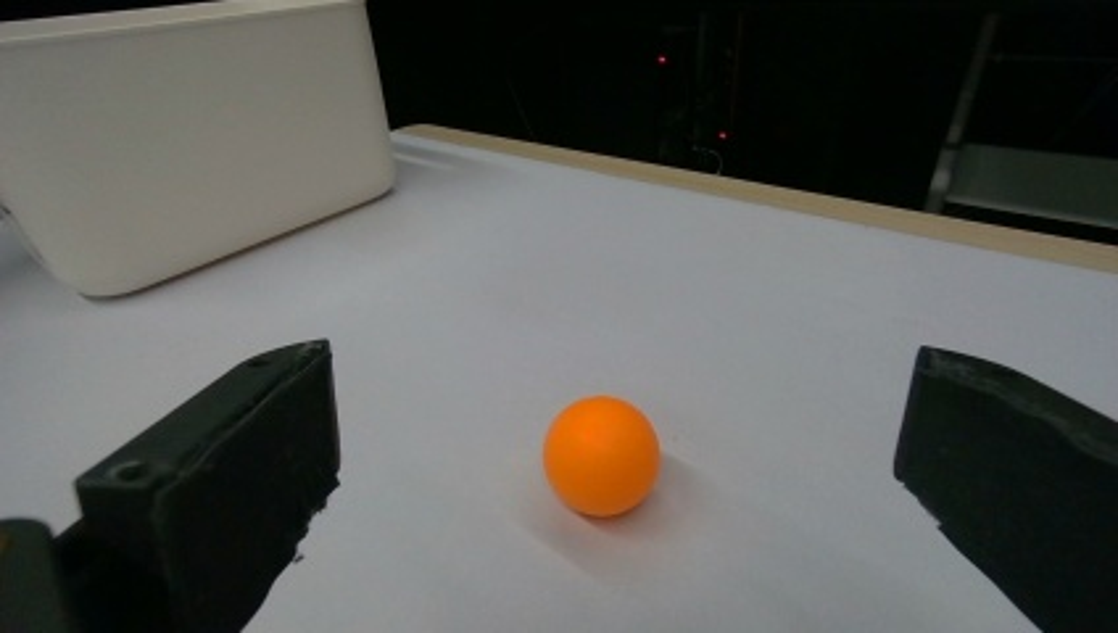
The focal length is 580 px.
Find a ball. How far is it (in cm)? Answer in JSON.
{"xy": [602, 457], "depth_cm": 18.4}
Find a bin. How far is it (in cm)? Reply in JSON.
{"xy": [183, 130], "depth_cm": 34.6}
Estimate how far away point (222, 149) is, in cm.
36.7
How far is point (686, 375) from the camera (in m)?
0.27
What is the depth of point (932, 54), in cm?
133.0
